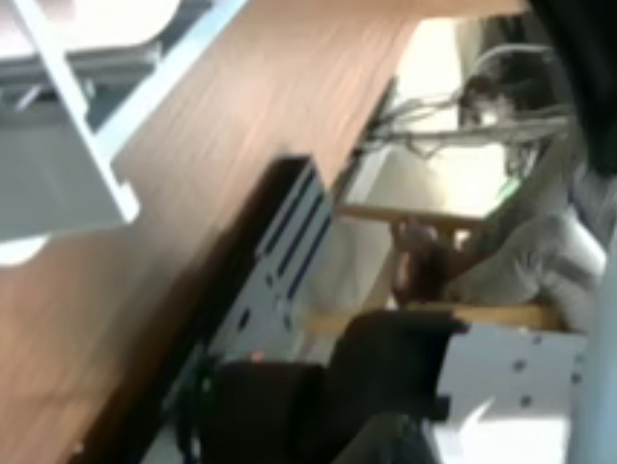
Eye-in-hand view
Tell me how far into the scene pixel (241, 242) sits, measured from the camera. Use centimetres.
Approximately 61.2 centimetres.
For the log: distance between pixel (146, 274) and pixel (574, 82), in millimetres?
Approximately 432 millimetres.
